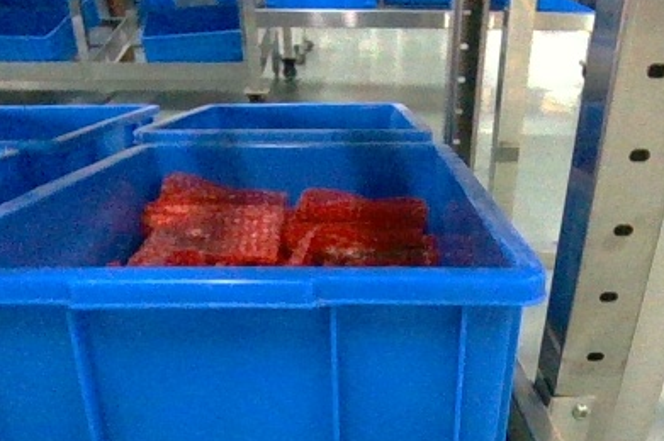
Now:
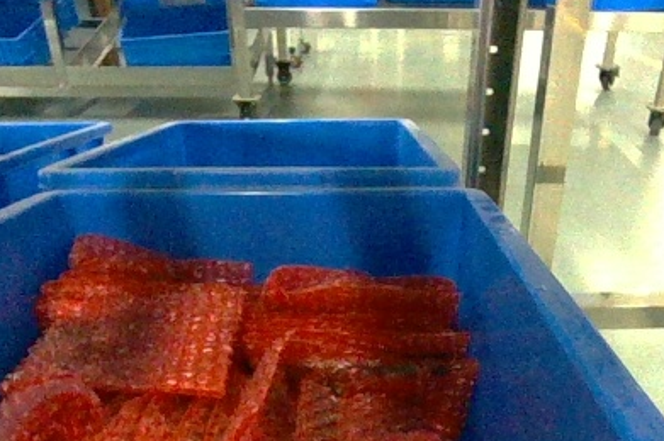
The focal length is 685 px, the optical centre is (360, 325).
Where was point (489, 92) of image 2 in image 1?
[461, 80]
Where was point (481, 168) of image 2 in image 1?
[456, 141]
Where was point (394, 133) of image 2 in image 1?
[389, 113]
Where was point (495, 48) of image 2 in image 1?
[465, 45]
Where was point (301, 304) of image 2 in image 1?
[322, 214]
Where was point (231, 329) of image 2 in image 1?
[277, 227]
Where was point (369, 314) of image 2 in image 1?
[367, 220]
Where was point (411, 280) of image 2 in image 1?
[396, 200]
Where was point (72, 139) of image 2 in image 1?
[134, 116]
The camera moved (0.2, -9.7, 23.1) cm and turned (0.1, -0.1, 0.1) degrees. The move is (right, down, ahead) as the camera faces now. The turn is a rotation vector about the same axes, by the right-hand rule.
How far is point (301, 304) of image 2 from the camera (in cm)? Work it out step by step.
Same point in image 1: (322, 214)
Lens distortion: small
Without the rotation = (322, 214) rotated by (-0.1, 0.1, -0.1) degrees = (323, 215)
Shift in y = 215 - 304 = -89 px
Pixels from centre = 215 - 325 = -110 px
Depth = (focal length * move down - pixels from centre * move ahead) / shift = (685 * (-9.7) - (-110) * 23.1) / (-89) = (-6644.5 - (-2541)) / (-89) = -4103.5 / (-89) = 46.1 cm
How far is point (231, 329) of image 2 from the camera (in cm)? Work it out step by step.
Same point in image 1: (277, 227)
Lens distortion: small
Without the rotation = (277, 227) rotated by (-0.1, 0.1, -0.1) degrees = (278, 228)
Shift in y = 228 - 329 = -101 px
Pixels from centre = 228 - 325 = -97 px
Depth = (focal length * move down - pixels from centre * move ahead) / shift = (685 * (-9.7) - (-97) * 23.1) / (-101) = (-6644.5 - (-2240.7)) / (-101) = -4403.8 / (-101) = 43.6 cm
